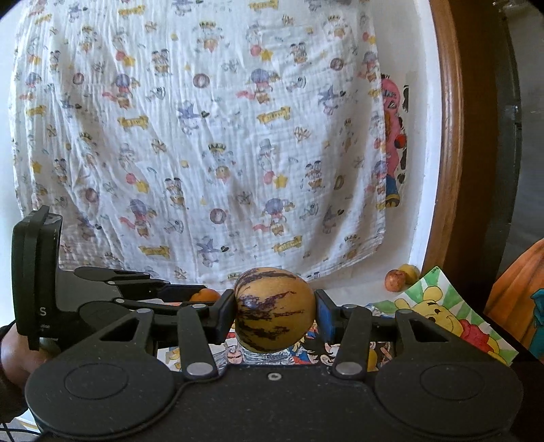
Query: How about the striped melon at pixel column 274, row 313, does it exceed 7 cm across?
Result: No
